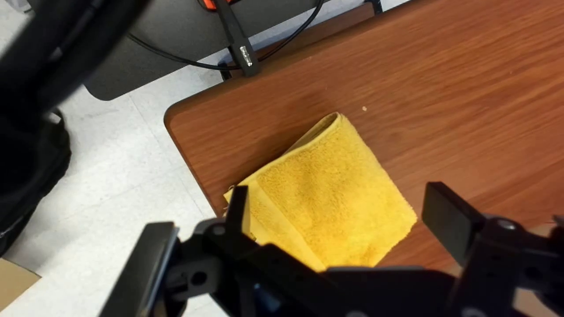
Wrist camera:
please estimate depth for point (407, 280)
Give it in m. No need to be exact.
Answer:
0.09
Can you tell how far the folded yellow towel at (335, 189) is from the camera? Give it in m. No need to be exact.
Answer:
0.34
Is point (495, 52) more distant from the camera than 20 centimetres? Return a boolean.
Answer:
true
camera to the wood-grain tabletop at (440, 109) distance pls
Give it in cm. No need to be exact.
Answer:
35
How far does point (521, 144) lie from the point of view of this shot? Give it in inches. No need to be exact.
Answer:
15
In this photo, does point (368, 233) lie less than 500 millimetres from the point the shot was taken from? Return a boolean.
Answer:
true
